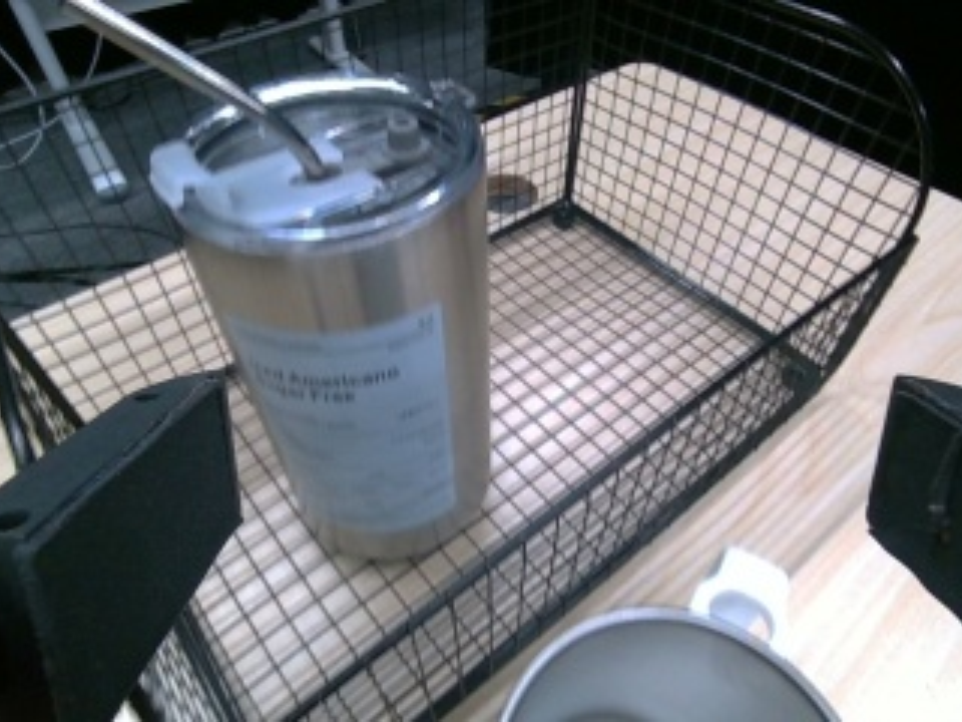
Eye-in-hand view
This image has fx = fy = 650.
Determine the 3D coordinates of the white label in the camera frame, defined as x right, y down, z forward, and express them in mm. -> -39, 8, 183
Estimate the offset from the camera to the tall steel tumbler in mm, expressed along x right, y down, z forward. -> -35, -23, 151
